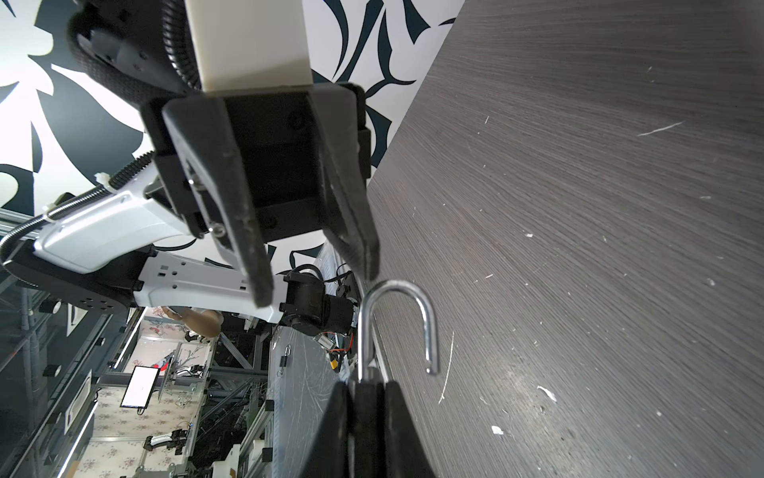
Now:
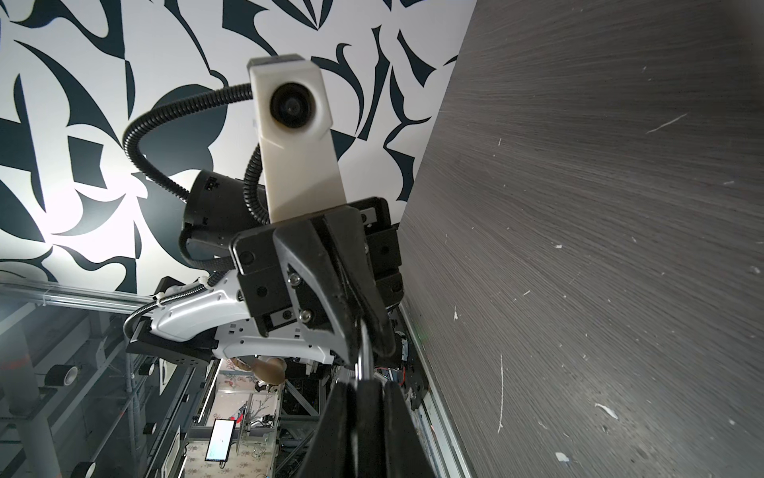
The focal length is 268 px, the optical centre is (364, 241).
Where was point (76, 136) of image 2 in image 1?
out of view
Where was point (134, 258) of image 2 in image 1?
[31, 171]
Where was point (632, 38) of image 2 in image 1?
[644, 33]
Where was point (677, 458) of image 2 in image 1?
[603, 439]
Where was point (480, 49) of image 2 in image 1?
[482, 15]
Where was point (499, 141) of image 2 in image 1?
[486, 118]
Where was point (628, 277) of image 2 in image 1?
[591, 273]
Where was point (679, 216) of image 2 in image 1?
[652, 223]
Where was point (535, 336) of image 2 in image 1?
[490, 318]
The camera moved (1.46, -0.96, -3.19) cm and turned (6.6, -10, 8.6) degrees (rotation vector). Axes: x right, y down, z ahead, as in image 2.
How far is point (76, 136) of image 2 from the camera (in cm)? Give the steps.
Match in image 1: out of view, so can't triangulate
Estimated depth ≈ 55.4 cm
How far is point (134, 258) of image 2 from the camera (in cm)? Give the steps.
Match in image 1: (31, 171)
Lens distortion: small
Without the rotation = (31, 171) rotated by (-6.6, 10, -8.6) degrees = (129, 250)
Shift in y = 250 - 258 = -8 px, too small to triangulate
Estimated depth ≈ 68.1 cm
